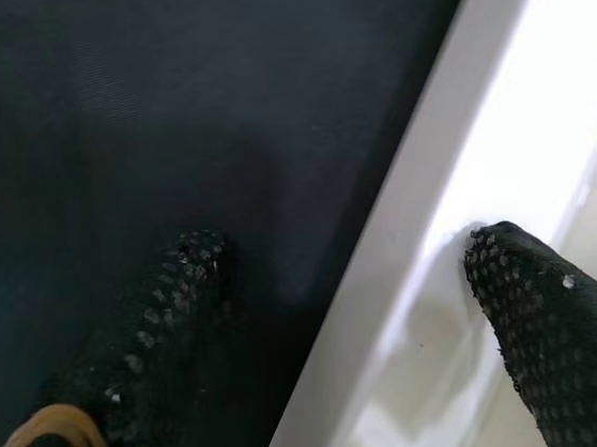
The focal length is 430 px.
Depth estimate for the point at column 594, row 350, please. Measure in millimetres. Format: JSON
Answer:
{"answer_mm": 62}
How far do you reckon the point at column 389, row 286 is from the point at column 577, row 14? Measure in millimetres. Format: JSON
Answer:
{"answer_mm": 75}
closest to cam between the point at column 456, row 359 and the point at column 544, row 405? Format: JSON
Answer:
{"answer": "point at column 544, row 405"}
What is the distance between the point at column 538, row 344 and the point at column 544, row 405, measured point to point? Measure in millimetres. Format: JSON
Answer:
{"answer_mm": 10}
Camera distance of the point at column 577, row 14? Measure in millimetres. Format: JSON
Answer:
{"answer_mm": 96}
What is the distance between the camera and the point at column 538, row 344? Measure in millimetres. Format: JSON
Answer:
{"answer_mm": 72}
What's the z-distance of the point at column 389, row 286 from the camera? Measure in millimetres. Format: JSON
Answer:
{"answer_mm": 100}
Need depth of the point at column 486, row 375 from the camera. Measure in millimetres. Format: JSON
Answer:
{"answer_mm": 109}
